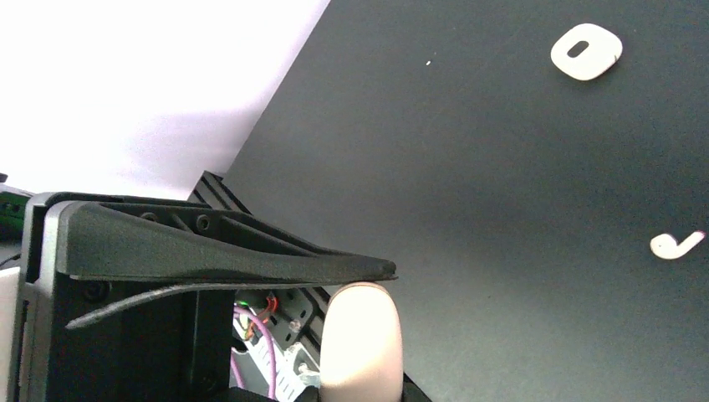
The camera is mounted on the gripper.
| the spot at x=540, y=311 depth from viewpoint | 12.0 in |
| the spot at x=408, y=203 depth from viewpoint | 16.4 in |
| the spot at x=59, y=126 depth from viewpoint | 20.8 in |
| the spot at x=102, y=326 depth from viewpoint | 4.0 in |
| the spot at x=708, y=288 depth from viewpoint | 9.8 in |
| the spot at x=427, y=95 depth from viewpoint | 17.6 in |
